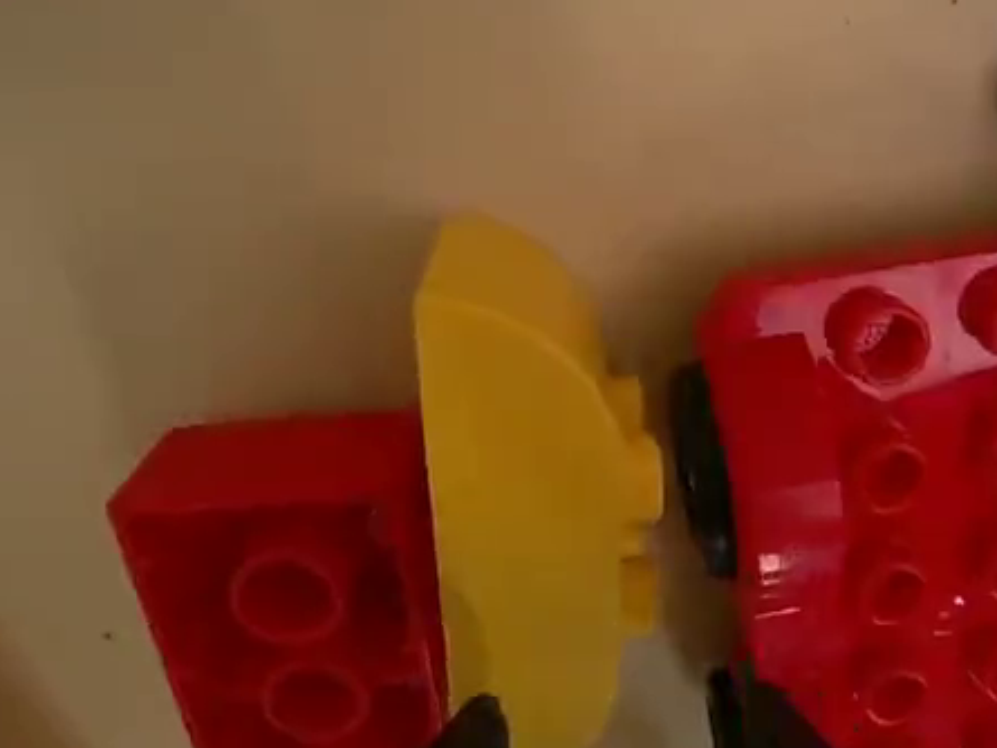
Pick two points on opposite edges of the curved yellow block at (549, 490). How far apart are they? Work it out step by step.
Actual size ≈ 2.4 cm
Edge pixels: (431, 503), (662, 479)
Apparent size = √((662 - 431)² + (503 - 479)²) = 232 px
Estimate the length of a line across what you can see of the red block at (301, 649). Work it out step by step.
Actual size ≈ 3.2 cm
Edge pixels: (165, 664), (441, 634)
Apparent size = √((441 - 165)² + (664 - 634)²) = 278 px
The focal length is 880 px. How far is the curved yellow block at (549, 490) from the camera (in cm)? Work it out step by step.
Distance from the camera = focal length × actual size / apparent size = 880 × 2.4 / 232 = 9.1 cm
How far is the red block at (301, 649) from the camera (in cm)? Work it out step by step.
Distance from the camera = focal length × actual size / apparent size = 880 × 3.2 / 278 = 10.1 cm
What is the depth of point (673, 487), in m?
0.124
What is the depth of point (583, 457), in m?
0.089
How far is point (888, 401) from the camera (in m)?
0.100
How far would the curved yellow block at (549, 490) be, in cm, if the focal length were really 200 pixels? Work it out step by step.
Distance from the camera = focal length × actual size / apparent size = 200 × 2.4 / 232 = 2.1 cm
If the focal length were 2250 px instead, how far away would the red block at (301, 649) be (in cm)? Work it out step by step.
Distance from the camera = focal length × actual size / apparent size = 2250 × 3.2 / 278 = 25.9 cm
